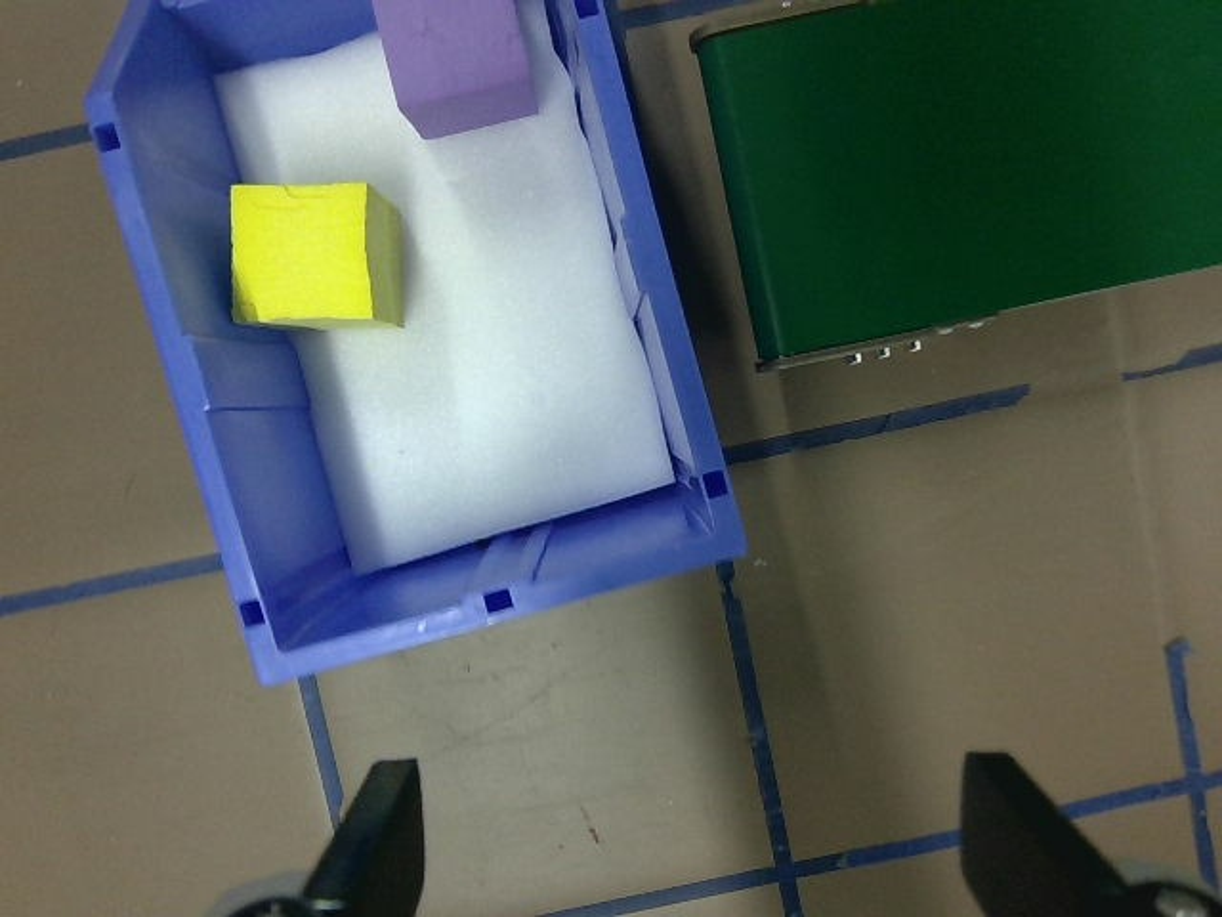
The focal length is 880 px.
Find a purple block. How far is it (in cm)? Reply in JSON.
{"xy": [455, 67], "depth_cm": 38.0}
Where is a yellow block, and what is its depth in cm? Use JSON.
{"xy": [316, 256], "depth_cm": 38.1}
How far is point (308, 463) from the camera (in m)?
0.431
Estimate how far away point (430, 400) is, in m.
0.447
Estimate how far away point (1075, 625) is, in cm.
49.3
